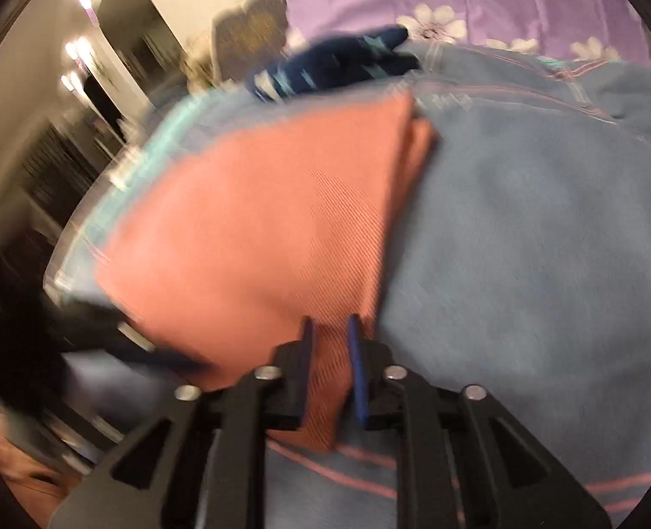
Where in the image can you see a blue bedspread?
(522, 242)
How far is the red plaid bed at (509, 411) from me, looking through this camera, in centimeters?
No red plaid bed in view, so I can't say.
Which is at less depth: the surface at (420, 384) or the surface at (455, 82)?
the surface at (420, 384)
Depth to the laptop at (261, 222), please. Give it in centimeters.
I can't find the laptop in this picture.
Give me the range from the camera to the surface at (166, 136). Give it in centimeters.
66.8 centimeters
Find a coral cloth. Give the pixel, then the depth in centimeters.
(253, 225), 18.3 centimeters
